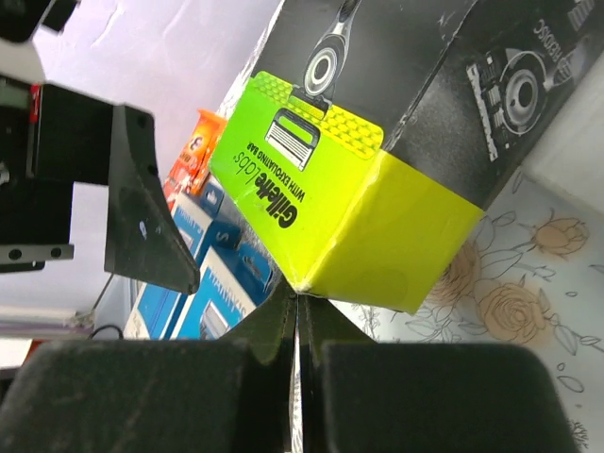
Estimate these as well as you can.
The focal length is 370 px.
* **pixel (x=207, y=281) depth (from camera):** 319 millimeters.
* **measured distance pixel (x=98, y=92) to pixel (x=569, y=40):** 506 millimeters.
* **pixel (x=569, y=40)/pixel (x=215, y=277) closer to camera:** Pixel (x=569, y=40).
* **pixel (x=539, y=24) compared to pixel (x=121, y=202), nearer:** Pixel (x=539, y=24).
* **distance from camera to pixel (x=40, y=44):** 405 millimeters.
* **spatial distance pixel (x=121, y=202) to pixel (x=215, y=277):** 120 millimeters.
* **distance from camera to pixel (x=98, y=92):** 461 millimeters.
